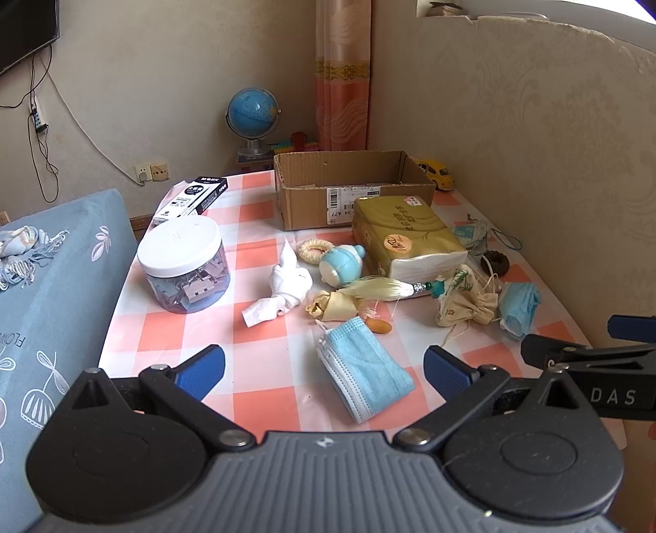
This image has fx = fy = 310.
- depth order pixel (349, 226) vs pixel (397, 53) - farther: pixel (397, 53)
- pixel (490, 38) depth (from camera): 340 millimeters
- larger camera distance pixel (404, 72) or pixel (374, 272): pixel (404, 72)
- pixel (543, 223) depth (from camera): 359 millimeters
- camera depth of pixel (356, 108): 905 millimeters
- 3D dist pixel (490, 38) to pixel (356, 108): 611 millimeters
